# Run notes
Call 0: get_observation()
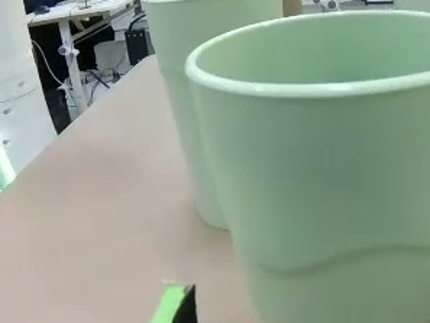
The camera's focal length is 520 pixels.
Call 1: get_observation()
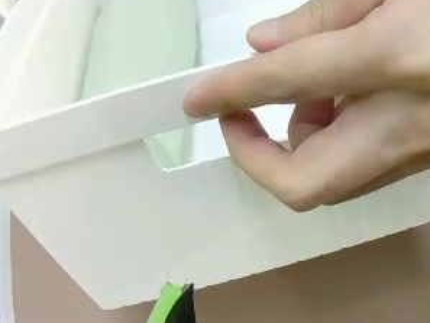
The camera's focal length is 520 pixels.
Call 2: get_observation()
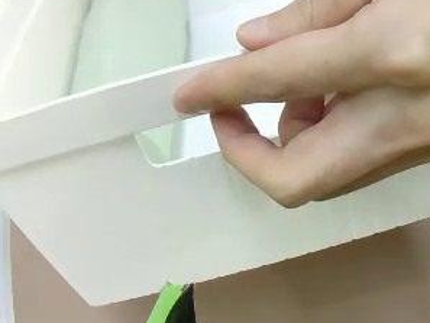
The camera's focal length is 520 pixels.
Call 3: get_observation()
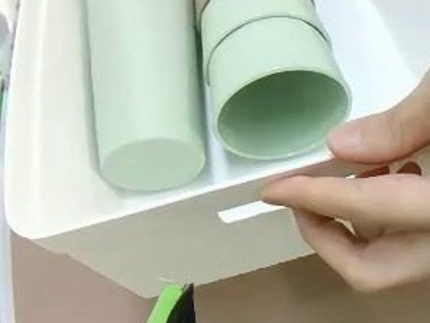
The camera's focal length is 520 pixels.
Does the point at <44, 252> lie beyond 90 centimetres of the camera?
nope
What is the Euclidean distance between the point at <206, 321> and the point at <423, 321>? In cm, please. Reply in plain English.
My estimate is 19.3 centimetres.
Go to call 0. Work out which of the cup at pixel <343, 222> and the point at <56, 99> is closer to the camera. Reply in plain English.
The cup at pixel <343, 222> is closer to the camera.
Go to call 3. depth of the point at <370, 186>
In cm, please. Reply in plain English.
Estimated at 18.2 centimetres.
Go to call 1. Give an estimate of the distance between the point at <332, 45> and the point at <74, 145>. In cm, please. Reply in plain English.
approx 12.1 centimetres
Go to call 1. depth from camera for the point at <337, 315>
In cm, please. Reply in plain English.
43.7 centimetres or so.
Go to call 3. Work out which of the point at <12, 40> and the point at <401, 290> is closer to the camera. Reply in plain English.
The point at <401, 290>, I think.
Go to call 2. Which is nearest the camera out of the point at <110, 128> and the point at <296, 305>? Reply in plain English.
Going with the point at <110, 128>.
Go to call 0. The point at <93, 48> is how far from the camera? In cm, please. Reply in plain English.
274.9 centimetres.
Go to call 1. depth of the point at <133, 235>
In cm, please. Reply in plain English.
27.0 centimetres from the camera.
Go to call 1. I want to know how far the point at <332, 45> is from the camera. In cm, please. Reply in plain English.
15.0 centimetres or so.
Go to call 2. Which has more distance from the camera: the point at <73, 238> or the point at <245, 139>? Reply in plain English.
The farther one is the point at <73, 238>.
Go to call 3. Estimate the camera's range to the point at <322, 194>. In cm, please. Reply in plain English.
The depth is 19.1 centimetres.
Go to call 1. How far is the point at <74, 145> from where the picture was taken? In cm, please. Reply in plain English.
Estimated at 22.0 centimetres.
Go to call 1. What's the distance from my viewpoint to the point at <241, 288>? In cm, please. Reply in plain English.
Maybe 46.6 centimetres.
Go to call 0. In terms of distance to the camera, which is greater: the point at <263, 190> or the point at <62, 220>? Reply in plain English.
It's the point at <62, 220>.
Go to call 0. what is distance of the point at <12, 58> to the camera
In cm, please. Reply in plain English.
72.0 centimetres.
